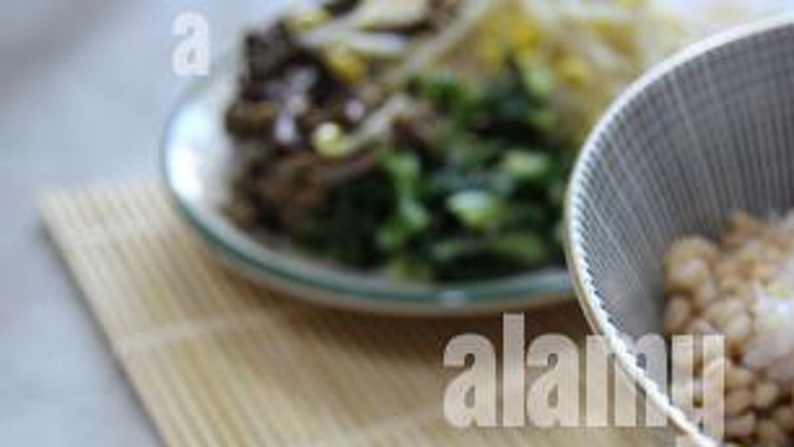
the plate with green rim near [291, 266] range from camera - 46.0 centimeters
